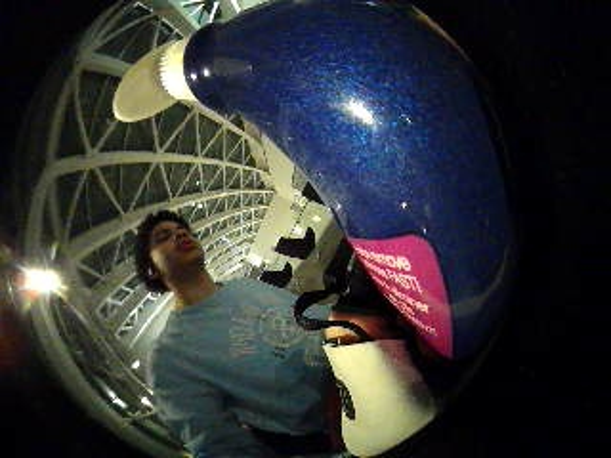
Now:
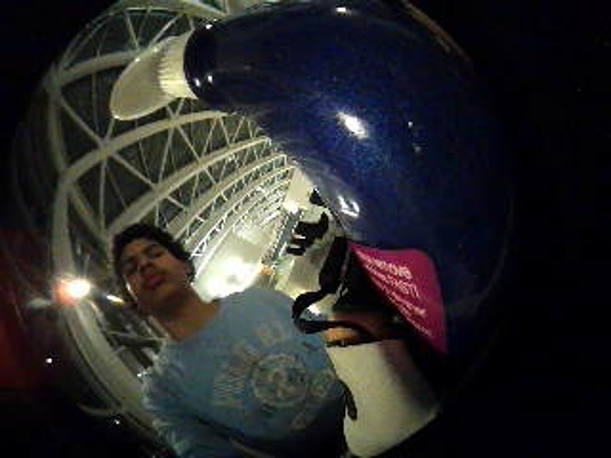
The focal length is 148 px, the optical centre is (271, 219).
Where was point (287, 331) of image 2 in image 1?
[272, 306]
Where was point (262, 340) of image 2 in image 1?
[256, 309]
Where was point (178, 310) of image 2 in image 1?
[191, 286]
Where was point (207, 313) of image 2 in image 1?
[211, 294]
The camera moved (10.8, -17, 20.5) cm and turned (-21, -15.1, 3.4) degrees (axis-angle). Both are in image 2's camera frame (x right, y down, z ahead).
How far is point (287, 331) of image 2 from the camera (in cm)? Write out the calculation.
In image 1: (272, 306)
Lens distortion: too large to triangulate
Estimated depth ≈ 31.6 cm
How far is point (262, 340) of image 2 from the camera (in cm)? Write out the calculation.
In image 1: (256, 309)
Lens distortion: too large to triangulate
Estimated depth ≈ 28.2 cm
